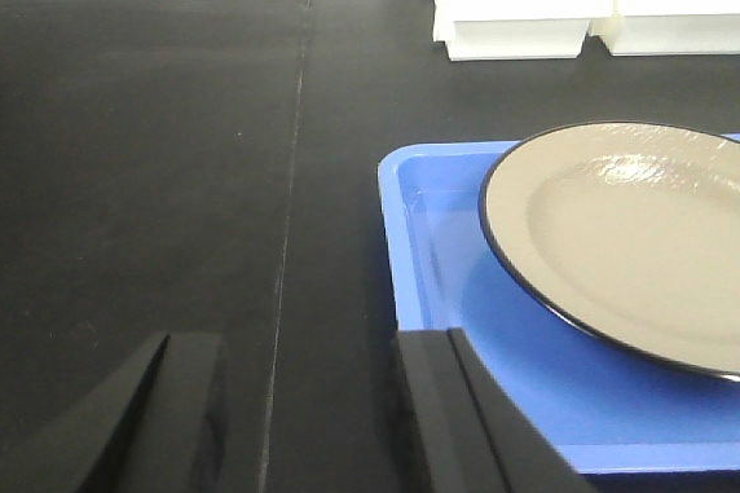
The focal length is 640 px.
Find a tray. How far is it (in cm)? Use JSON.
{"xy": [615, 410], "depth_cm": 33.7}
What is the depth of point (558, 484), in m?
0.074
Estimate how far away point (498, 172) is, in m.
0.435
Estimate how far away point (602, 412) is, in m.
0.337
